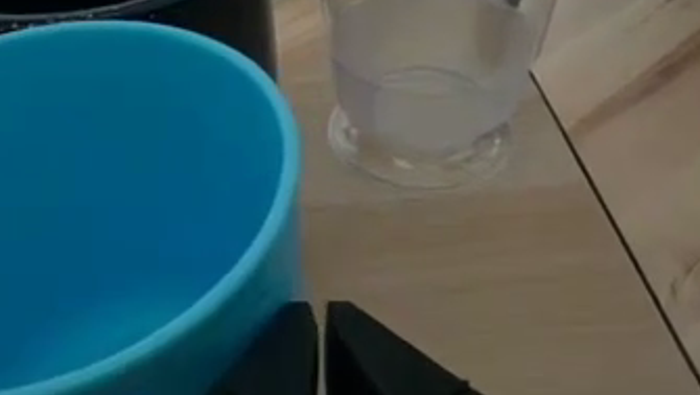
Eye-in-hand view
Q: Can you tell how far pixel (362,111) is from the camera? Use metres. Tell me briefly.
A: Seen from the camera, pixel (362,111) lies at a depth of 0.222 metres.
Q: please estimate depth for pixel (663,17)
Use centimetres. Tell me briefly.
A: In this image, the depth of pixel (663,17) is roughly 39.5 centimetres.
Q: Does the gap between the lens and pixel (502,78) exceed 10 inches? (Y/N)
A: N
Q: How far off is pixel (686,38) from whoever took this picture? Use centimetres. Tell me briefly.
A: The estimated depth of pixel (686,38) from the camera is 38.2 centimetres.
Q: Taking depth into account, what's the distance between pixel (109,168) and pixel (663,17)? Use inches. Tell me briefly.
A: The actual distance between pixel (109,168) and pixel (663,17) is close to 13.6 inches.
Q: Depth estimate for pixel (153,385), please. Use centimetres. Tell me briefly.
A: The camera sees pixel (153,385) at a depth of 8.1 centimetres.
